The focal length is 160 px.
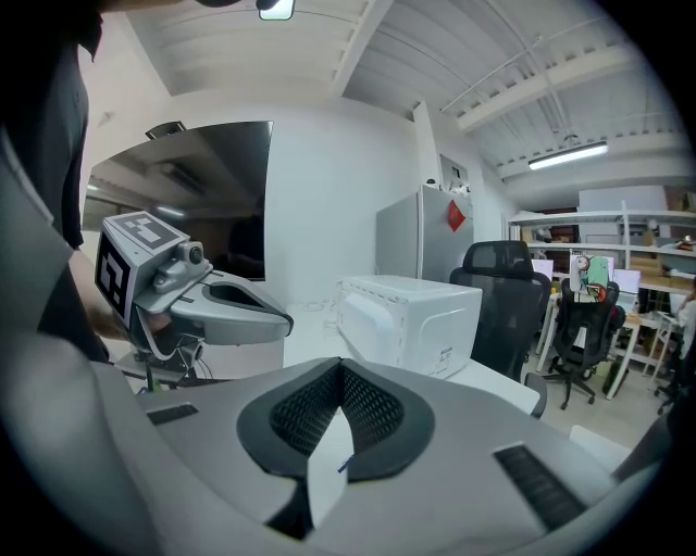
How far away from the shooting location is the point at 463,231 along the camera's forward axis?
36.07 inches

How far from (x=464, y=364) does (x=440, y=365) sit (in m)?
0.148

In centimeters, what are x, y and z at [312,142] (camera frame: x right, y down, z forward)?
(-27.1, -109.5, 111.5)

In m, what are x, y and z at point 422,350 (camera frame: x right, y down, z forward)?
(0.166, 0.161, 0.319)

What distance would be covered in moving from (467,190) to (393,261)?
1.290 m

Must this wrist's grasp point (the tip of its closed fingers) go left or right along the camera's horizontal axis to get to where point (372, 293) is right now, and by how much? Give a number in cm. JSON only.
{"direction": "right", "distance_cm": 7.7}

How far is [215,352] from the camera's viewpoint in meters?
1.050

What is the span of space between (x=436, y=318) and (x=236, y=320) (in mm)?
356

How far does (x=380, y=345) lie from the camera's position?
14.18 inches

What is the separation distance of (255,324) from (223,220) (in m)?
0.633

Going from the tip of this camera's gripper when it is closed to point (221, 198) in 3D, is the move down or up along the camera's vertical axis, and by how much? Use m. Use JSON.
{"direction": "up", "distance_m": 0.357}

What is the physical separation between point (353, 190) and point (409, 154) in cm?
80.1

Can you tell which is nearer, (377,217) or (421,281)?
(421,281)

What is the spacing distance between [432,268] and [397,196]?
0.873m

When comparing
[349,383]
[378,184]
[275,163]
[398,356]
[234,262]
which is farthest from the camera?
[378,184]

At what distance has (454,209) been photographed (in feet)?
2.849

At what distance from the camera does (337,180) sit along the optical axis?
1.214 metres

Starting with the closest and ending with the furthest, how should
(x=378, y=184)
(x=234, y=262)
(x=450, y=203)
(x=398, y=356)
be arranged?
1. (x=398, y=356)
2. (x=234, y=262)
3. (x=450, y=203)
4. (x=378, y=184)

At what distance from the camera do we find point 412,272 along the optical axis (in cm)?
92.0

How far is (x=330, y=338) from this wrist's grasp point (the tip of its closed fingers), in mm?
613

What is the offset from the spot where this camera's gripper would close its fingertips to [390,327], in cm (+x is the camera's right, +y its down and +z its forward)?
(10.4, 5.8, 23.0)

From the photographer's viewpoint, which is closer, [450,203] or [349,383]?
[349,383]

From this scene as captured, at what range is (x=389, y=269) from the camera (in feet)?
3.790

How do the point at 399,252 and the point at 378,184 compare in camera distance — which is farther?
the point at 378,184

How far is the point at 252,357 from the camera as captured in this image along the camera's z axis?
3.741 ft

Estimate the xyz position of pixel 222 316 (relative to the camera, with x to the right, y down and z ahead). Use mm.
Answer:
(-89, 29, 100)

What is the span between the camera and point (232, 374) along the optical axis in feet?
3.598
